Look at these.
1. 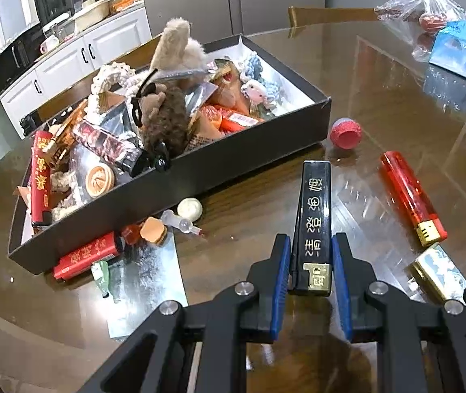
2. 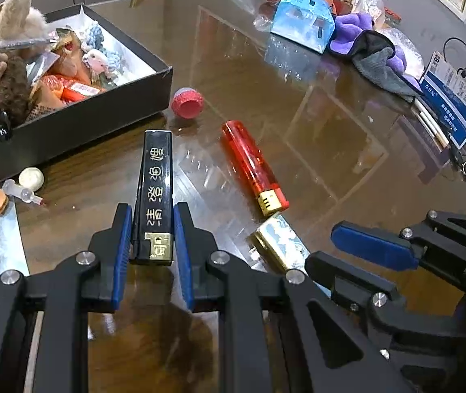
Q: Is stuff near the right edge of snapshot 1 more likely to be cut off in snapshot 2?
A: no
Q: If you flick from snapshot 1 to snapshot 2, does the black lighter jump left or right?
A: left
